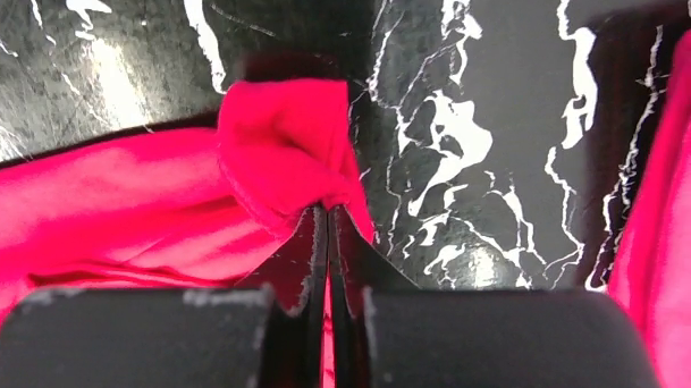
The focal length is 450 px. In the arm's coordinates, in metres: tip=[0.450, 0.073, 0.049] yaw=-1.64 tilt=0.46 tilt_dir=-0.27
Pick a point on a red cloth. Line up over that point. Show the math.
Red cloth: pixel (649, 279)
Where the gripper would land: (318, 163)
Offset right in the picture ≈ 0.155 m
Offset up in the picture ≈ -0.061 m
Picture right, in the arm's axes = (cos(yaw), sin(yaw)) = (cos(-1.64), sin(-1.64)) = (-0.069, -0.998)
Picture up, in the arm's axes = (-sin(yaw), cos(yaw)) = (0.998, -0.069)
Move = offset right × picture right + offset up × picture up = 0.155 × (-0.069, -0.998) + (-0.061) × (0.998, -0.069) = (-0.072, -0.150) m
Target = tip + move = (0.450, 0.073) + (-0.072, -0.150) = (0.378, -0.077) m
Distance to move = √((-0.072)² + (-0.150)²) = 0.166 m
Already lined up (within 0.02 m)? 0.166 ≥ 0.02, so no
